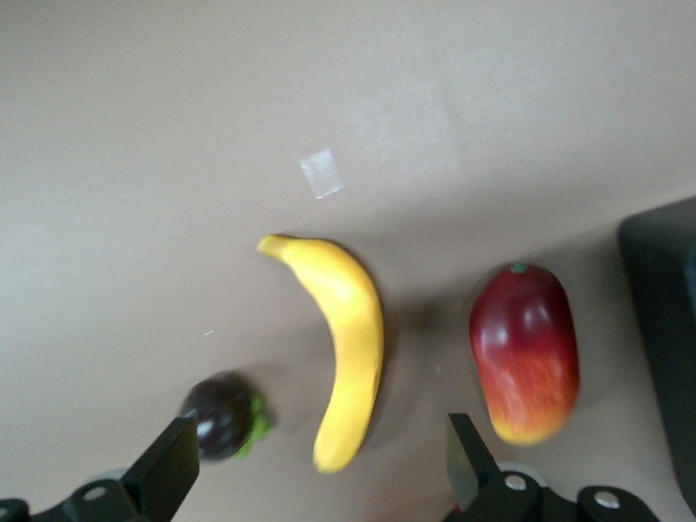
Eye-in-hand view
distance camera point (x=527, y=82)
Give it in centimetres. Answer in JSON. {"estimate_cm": 25.7}
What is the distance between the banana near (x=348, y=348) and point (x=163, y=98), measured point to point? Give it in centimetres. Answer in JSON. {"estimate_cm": 22.3}
